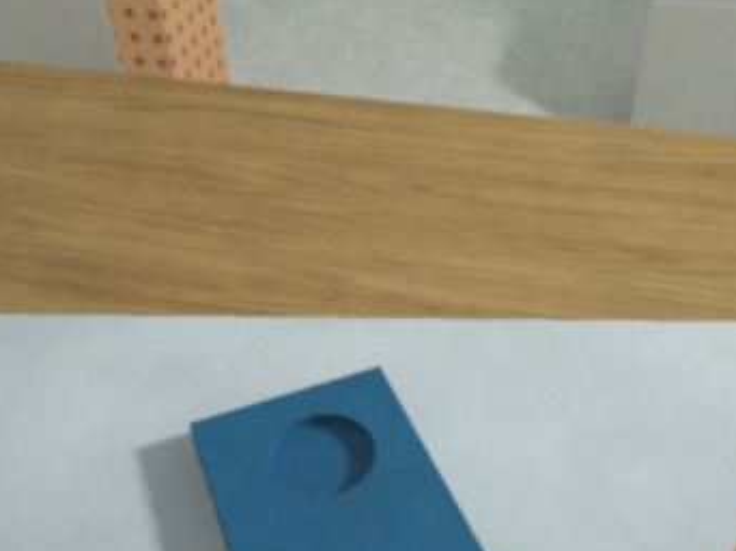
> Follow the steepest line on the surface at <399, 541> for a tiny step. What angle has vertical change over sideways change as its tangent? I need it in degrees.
0°
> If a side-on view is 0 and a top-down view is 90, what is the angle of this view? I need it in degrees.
39°
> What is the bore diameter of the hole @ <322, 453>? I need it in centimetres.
3.5 cm
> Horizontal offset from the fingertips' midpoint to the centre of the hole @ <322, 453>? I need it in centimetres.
13.2 cm
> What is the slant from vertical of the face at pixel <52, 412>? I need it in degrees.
90°
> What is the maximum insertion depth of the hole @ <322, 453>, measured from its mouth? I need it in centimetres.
0.5 cm
